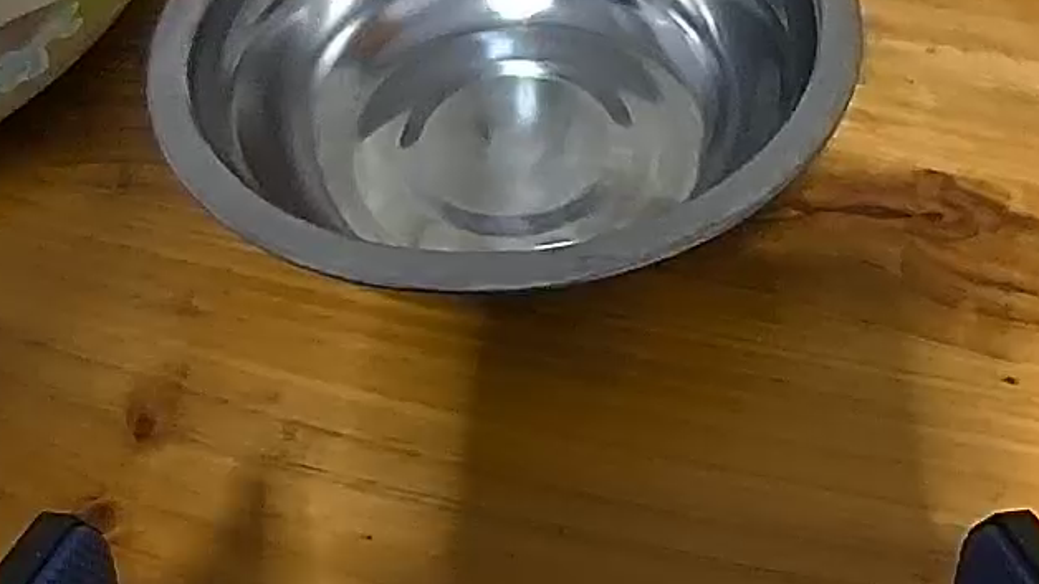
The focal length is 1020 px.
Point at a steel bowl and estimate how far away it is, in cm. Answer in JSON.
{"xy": [508, 50], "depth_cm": 21.9}
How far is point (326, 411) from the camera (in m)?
0.176
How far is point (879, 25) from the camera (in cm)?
22.6
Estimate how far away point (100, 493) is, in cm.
16.8
